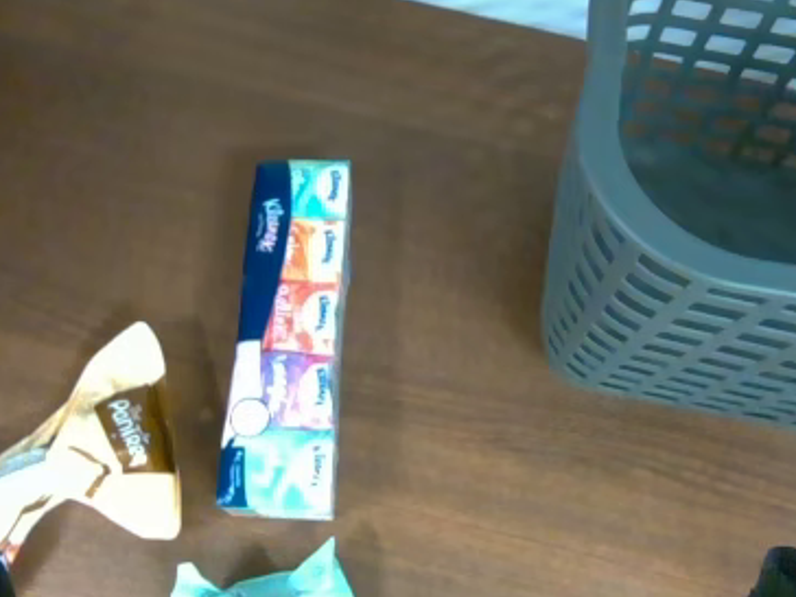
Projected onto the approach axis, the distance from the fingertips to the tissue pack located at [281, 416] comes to 33.0 cm.
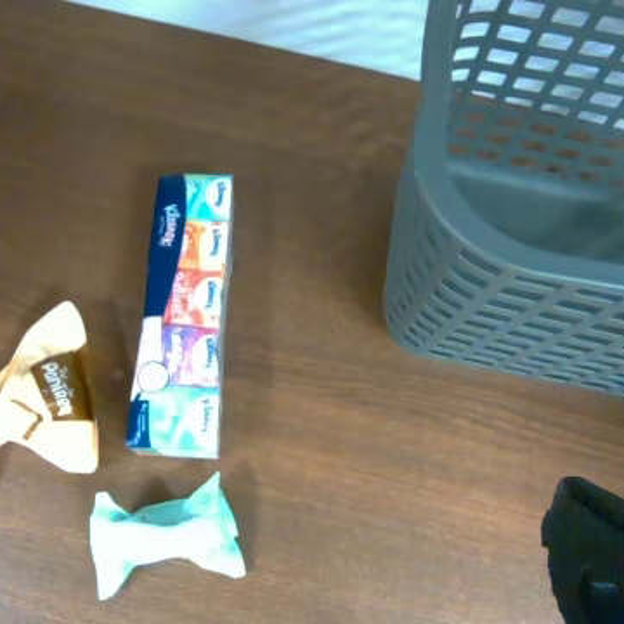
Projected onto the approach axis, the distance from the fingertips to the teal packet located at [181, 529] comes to 24.4 cm.
